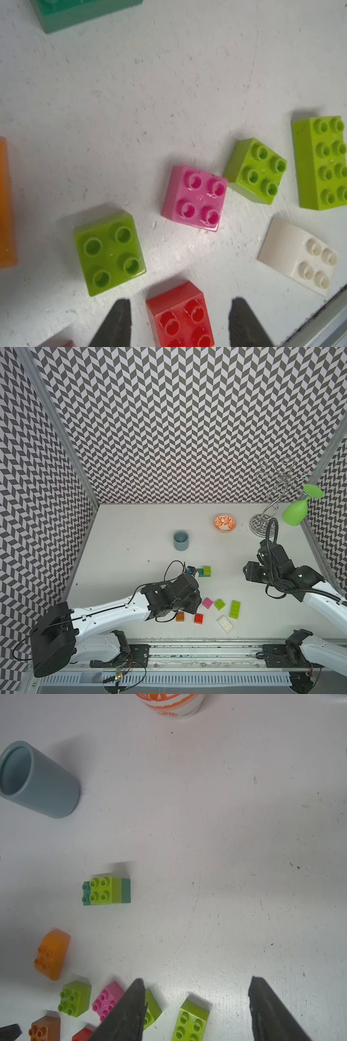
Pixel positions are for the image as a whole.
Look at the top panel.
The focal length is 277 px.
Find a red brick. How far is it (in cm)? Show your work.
Location: (181, 326)
Edge pixels: (153, 332), (209, 317)
Span in the image = sqrt((209 - 153)^2 + (332 - 317)^2) = 58 px
True span ≈ 3.4 cm
Depth = focal length * true span / span in the image = 277 * 3.4 / 58 = 16.2 cm
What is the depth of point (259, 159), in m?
0.184
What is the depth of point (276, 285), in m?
0.210
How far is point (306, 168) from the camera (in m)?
0.215
